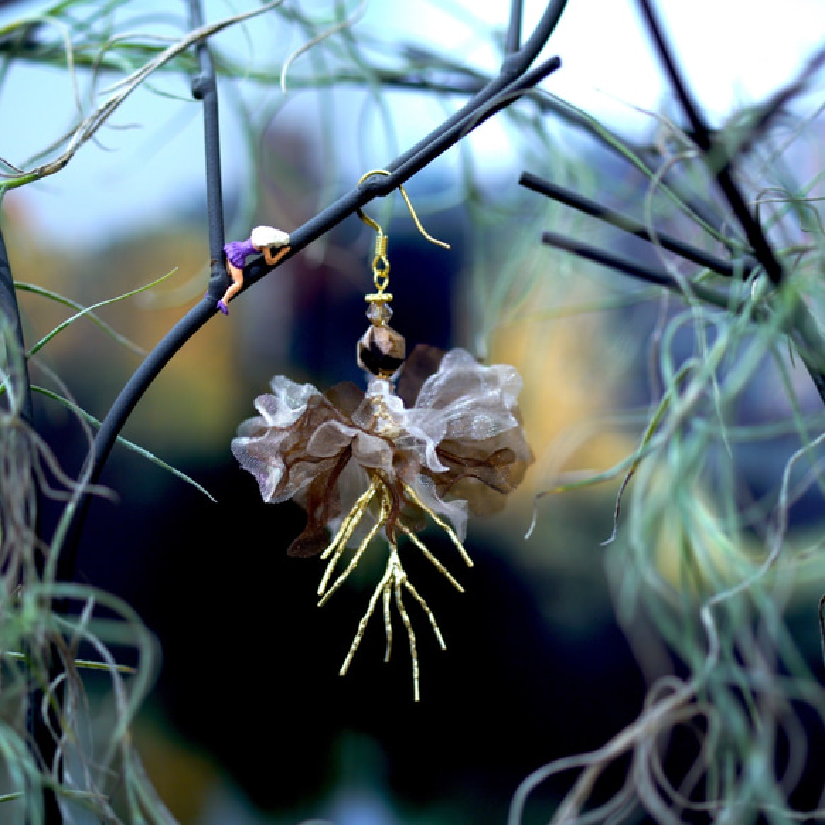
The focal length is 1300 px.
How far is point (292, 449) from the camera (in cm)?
22.9
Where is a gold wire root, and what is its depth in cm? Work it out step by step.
Location: (389, 575)
Endpoints: (372, 476), (415, 699)
Span in pixels = sqrt((415 - 372)^2 + (699 - 476)^2) = 227 px
True span ≈ 4.1 cm
Distance = focal length * true span / span in pixels = 1300 * 4.1 / 227 = 23.5 cm
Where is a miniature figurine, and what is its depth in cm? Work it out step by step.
Location: (245, 251)
Endpoints: (217, 306), (276, 229)
Span in pixels = sqrt((276 - 217)^2 + (306 - 229)^2) = 97 px
True span ≈ 1.6 cm
Distance = focal length * true span / span in pixels = 1300 * 1.6 / 97 = 21.4 cm
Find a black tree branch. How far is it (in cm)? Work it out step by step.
Location: (316, 229)
Endpoints: (61, 565), (562, 4)
Span in pixels = sqrt((562 - 61)^2 + (565 - 4)^2) = 752 px
True span ≈ 11.9 cm
Distance = focal length * true span / span in pixels = 1300 * 11.9 / 752 = 20.6 cm
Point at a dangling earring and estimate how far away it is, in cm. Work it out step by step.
Location: (389, 454)
Endpoints: (343, 671), (440, 242)
Span in pixels = sqrt((440 - 343)^2 + (671 - 242)^2) = 440 px
True span ≈ 8.0 cm
Distance = focal length * true span / span in pixels = 1300 * 8.0 / 440 = 23.6 cm
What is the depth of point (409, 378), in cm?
26.1
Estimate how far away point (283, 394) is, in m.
0.240
